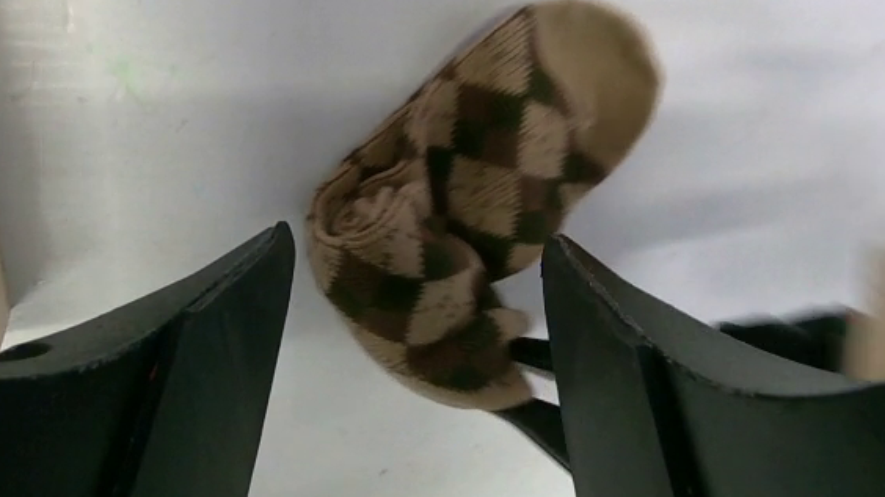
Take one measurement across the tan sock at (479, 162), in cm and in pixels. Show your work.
Real size ~ 13.5 cm
Endpoints: (389, 371), (550, 0)
Size in pixels = sqrt((550 - 389)**2 + (371 - 0)**2) = 404 px
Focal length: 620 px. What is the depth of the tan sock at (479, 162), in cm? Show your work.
Depth = focal length * real size / size in pixels = 620 * 13.5 / 404 = 20.7 cm
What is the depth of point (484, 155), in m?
0.214
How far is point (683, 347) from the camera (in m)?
0.082
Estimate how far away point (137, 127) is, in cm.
18.0
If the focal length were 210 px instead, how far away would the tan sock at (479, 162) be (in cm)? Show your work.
Depth = focal length * real size / size in pixels = 210 * 13.5 / 404 = 7.0 cm
